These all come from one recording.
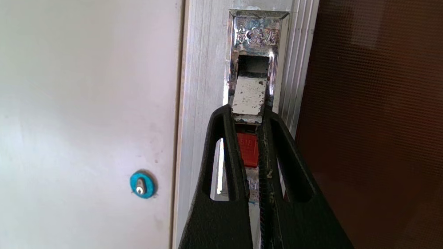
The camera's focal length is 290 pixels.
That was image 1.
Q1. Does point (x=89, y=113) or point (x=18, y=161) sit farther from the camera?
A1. point (x=18, y=161)

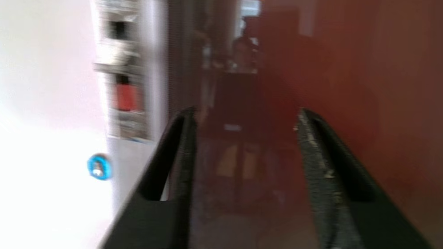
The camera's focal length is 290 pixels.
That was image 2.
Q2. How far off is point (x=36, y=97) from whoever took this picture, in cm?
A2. 52.5

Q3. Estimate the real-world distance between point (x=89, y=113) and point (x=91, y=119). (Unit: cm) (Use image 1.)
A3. 0.9

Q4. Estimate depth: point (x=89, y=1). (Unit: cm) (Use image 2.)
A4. 44.7

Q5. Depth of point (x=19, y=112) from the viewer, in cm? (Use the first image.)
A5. 51.5

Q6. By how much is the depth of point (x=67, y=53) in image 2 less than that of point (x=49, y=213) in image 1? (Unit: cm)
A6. 7.3

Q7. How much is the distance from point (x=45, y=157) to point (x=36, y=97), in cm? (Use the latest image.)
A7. 11.9

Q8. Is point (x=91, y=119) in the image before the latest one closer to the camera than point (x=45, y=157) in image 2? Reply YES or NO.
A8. YES.

